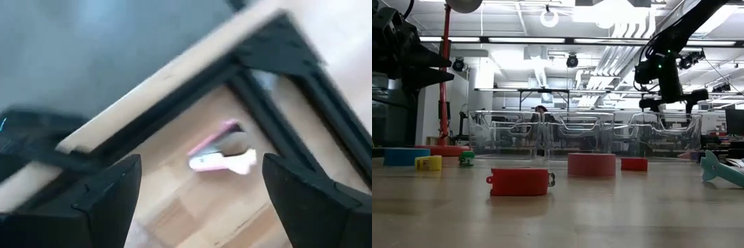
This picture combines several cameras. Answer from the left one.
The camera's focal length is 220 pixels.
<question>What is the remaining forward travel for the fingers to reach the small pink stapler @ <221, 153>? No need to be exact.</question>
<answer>approximately 8 centimetres</answer>
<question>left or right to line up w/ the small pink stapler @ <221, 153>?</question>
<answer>right</answer>
